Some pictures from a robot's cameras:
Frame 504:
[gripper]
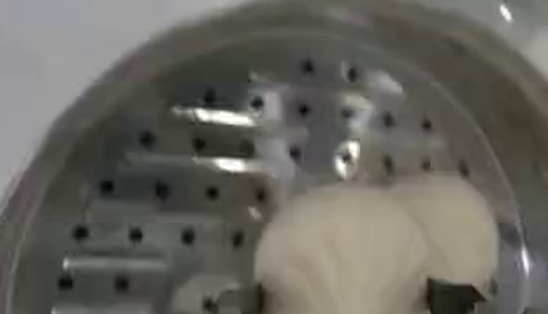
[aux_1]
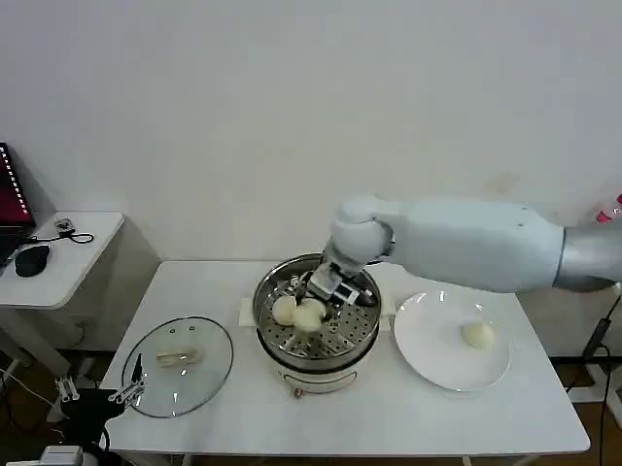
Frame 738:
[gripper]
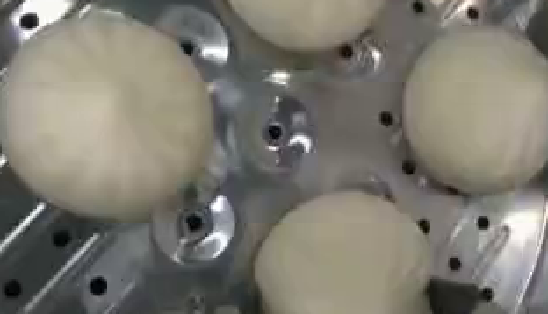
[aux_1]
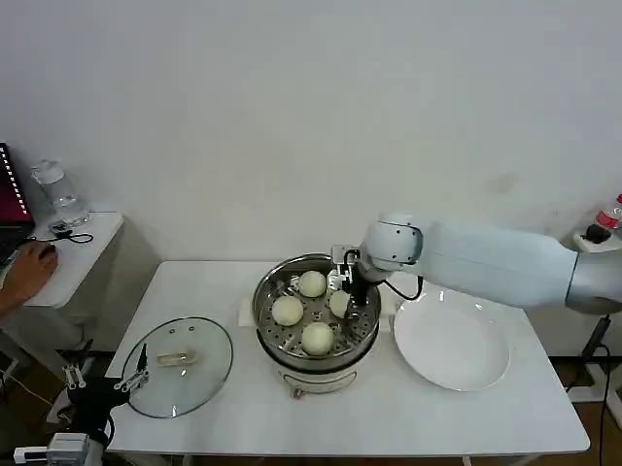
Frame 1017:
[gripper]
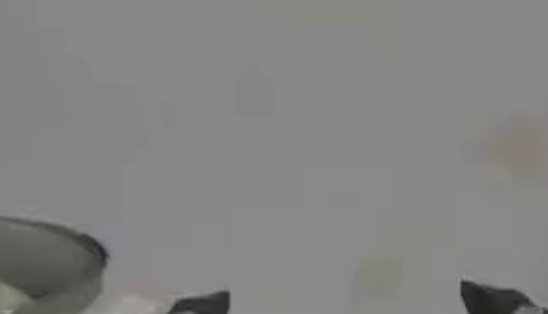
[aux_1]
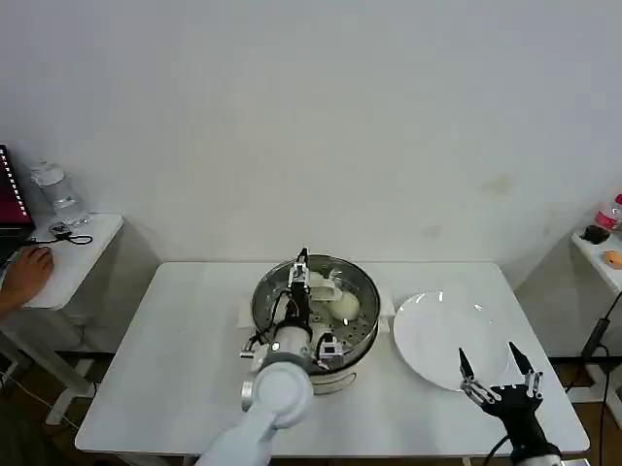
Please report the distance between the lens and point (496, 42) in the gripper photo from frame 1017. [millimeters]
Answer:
About 693 mm
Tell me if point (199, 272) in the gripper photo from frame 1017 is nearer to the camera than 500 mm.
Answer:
No
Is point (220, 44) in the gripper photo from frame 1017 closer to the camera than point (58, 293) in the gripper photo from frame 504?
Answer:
No
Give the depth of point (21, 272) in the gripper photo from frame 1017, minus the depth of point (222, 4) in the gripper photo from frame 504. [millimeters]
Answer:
77 mm
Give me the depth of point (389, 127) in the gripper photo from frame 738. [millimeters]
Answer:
About 268 mm
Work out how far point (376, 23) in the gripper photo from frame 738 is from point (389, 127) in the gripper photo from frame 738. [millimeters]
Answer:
About 50 mm
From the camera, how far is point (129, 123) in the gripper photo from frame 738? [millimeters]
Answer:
About 200 mm
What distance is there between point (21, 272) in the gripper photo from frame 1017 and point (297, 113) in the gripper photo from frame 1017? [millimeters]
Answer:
About 360 mm
